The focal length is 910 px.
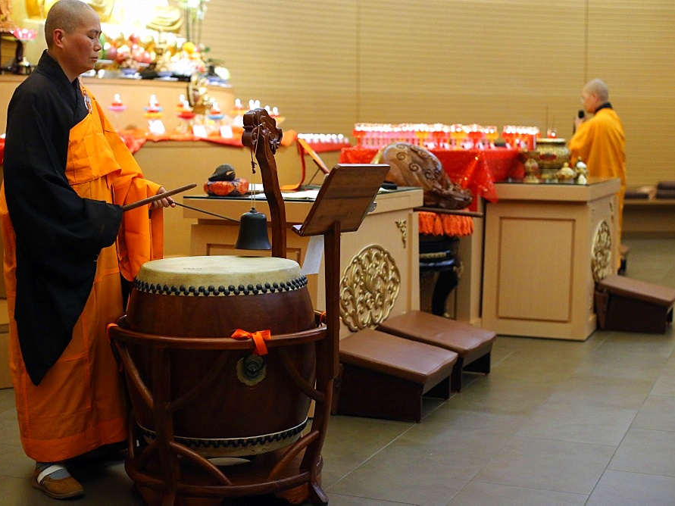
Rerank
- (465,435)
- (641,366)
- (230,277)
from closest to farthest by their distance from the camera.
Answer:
(230,277)
(465,435)
(641,366)

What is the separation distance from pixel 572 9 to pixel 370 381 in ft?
26.5

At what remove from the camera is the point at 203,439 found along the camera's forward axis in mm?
2488

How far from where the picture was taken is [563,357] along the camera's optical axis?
4.72 metres

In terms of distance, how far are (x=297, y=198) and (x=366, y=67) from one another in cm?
697

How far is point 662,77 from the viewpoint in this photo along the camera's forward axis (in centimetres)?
1063

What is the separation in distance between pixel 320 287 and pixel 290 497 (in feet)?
3.47

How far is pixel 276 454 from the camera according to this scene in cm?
275

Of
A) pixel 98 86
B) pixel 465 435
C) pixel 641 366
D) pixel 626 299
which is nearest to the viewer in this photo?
pixel 465 435

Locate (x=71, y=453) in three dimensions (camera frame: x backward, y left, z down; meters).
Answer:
(-2.75, 0.80, 0.61)

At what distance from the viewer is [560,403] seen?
12.7ft

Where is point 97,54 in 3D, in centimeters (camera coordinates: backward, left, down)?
(-271, 72, -59)

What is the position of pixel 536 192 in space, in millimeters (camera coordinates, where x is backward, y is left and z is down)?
(-5113, -1115, -341)

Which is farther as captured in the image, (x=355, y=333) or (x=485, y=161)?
(x=485, y=161)

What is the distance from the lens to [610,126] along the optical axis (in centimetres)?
725

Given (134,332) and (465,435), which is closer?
(134,332)

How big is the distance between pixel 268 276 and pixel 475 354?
1.87 metres

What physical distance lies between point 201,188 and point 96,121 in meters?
3.33

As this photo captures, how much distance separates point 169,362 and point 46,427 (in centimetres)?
56

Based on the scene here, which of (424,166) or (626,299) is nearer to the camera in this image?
(424,166)

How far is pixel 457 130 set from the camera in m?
5.87

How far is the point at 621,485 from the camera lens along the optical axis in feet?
9.45

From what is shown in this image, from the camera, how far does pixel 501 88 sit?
10606 mm
